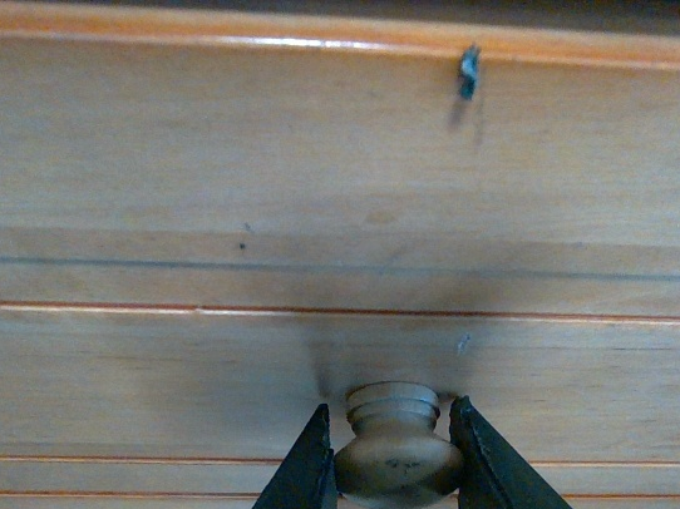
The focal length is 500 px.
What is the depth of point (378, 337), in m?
0.079
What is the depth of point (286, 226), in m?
0.060
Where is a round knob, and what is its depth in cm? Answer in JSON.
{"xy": [399, 460], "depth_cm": 8.2}
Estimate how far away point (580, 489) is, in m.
0.148
